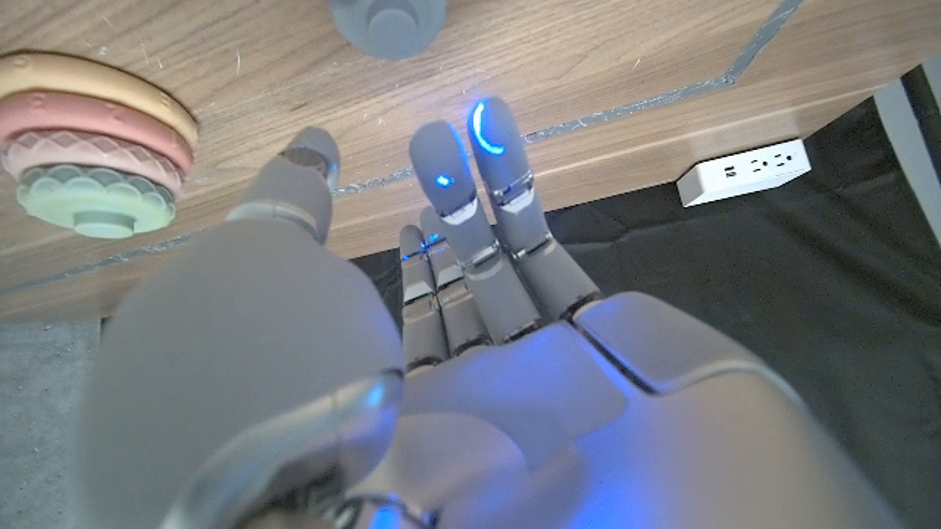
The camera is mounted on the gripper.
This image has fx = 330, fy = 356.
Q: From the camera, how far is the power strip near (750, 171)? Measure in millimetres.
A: 469 mm
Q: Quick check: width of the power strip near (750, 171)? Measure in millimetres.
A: 56 mm
